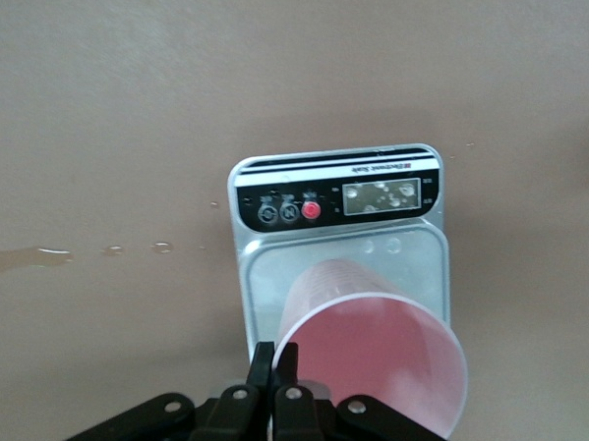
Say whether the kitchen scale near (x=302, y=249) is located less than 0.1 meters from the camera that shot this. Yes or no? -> No.
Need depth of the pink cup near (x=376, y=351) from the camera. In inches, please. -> 8.4 inches.
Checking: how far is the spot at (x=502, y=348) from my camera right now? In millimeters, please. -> 326 millimeters.
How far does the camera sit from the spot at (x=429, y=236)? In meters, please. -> 0.259 meters.
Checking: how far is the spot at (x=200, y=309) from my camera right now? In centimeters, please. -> 28.9 centimeters.
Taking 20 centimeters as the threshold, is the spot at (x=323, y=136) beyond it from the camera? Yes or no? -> Yes.
